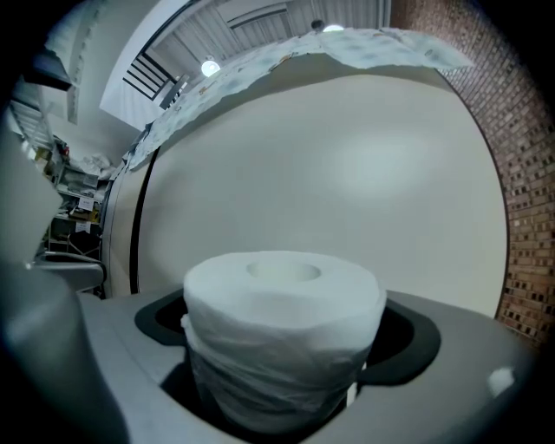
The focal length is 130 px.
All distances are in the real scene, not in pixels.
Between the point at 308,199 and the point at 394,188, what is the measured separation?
0.086 metres

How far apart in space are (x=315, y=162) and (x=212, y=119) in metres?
0.275

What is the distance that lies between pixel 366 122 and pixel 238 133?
18.5 cm

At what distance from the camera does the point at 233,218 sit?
162mm

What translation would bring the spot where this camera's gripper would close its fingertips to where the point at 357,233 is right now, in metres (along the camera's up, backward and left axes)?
(0.043, -0.001, -0.079)

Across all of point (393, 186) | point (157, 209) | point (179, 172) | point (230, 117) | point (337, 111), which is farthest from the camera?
point (157, 209)

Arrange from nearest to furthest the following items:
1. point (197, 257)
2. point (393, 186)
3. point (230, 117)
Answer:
point (393, 186)
point (197, 257)
point (230, 117)

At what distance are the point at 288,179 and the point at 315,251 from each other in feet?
0.268

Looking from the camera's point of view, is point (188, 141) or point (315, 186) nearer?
point (315, 186)

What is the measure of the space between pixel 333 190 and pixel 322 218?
0.098ft

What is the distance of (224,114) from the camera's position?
0.216 metres

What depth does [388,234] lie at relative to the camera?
96 millimetres

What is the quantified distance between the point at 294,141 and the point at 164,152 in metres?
0.482

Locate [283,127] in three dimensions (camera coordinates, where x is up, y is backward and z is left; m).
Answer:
(0.128, -0.154, -0.007)

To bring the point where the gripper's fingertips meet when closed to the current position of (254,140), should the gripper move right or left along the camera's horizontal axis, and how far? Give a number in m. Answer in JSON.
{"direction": "left", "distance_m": 0.027}

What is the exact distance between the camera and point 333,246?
114 mm

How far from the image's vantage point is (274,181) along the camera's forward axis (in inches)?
5.77

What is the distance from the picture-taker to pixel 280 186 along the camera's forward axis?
5.62 inches

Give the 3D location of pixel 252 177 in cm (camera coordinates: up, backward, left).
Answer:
(5.8, -16.0, 3.2)

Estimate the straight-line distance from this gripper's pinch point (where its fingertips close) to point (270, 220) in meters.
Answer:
0.065

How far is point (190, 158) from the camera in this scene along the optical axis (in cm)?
23.7

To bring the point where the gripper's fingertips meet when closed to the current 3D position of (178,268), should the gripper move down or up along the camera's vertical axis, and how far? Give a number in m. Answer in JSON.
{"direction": "down", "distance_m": 0.033}

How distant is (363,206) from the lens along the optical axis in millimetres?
108

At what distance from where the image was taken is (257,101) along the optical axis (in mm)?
184

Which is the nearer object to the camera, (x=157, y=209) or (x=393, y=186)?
(x=393, y=186)

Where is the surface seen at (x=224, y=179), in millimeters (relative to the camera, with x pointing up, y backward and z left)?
(65, -180, 80)

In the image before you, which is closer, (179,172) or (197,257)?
(197,257)
